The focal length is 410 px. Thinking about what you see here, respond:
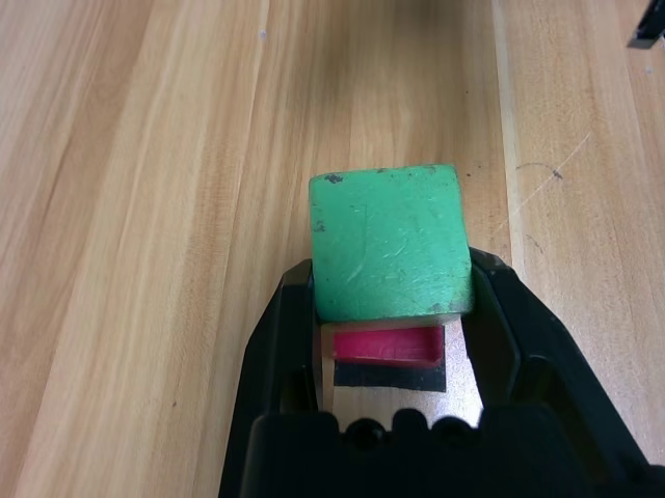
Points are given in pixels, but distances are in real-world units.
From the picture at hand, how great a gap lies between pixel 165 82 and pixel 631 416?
290mm

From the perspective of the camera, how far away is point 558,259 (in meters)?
0.192

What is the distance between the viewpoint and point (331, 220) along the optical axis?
11.4cm

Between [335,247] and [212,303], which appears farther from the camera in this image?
[212,303]

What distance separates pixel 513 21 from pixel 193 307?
9.46 inches

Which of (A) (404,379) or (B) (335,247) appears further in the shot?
(A) (404,379)

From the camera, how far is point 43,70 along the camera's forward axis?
0.254 m

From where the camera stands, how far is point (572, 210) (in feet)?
0.653

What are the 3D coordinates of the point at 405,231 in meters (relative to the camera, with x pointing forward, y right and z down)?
(0.111, 0.020, -0.006)

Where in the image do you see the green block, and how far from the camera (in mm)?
(390, 255), 109 mm

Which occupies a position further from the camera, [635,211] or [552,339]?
[635,211]

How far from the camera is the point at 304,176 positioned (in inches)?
8.56

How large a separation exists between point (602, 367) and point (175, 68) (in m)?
0.275

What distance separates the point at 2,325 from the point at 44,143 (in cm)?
10.6

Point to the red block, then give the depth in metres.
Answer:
(383, 343), 0.148 metres

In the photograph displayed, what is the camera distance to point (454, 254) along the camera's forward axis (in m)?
0.108

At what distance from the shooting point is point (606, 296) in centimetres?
18.5

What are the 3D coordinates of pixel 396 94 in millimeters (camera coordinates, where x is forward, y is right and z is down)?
(229, 36, -88)

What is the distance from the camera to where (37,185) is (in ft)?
0.748
